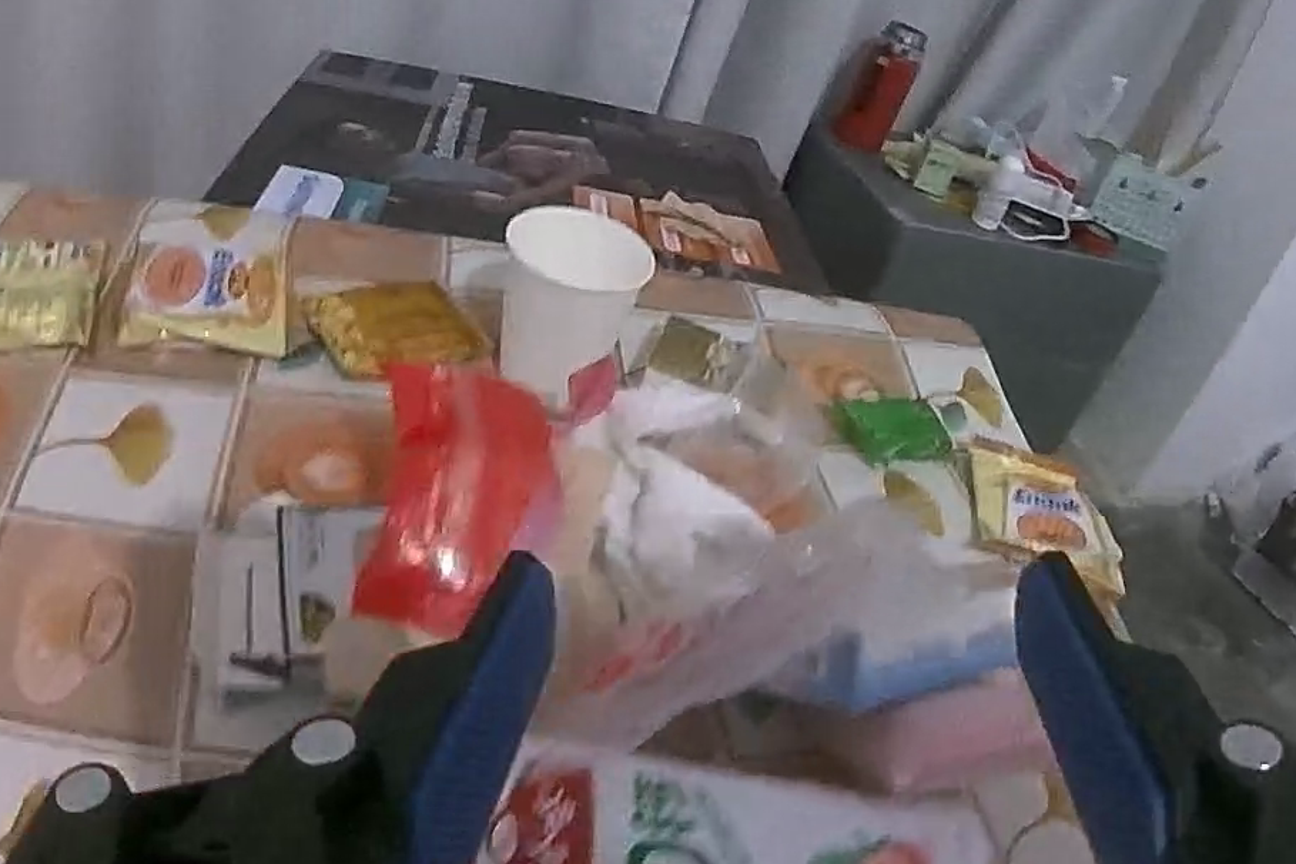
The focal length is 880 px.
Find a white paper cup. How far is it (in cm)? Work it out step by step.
Pixel: (579, 270)
Endpoints: (509, 272), (619, 331)
Apparent size = √((619 - 509)² + (331 - 272)²) = 125 px
Physical size ≈ 6.0 cm
Distance = focal length × physical size / apparent size = 880 × 6.0 / 125 = 42.2 cm
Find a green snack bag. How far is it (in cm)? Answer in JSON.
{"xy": [888, 431], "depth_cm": 50.4}
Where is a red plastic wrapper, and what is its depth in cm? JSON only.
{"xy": [469, 489], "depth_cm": 25.3}
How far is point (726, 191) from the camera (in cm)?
88.9
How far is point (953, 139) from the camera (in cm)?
129.9
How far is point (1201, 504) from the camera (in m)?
1.576
